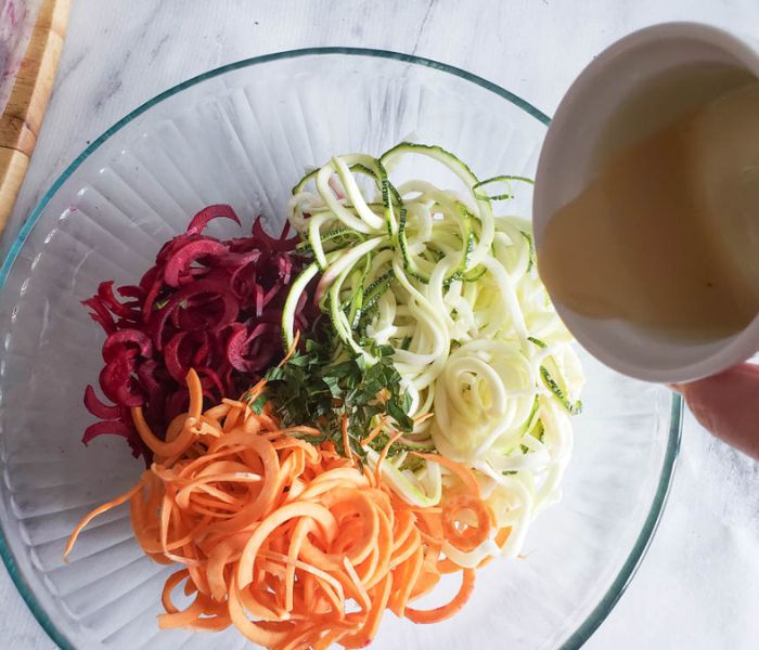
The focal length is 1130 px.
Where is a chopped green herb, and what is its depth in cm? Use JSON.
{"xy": [341, 392], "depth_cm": 40.6}
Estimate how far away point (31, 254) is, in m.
0.46
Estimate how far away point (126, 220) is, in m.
0.47
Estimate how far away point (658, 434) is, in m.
0.45
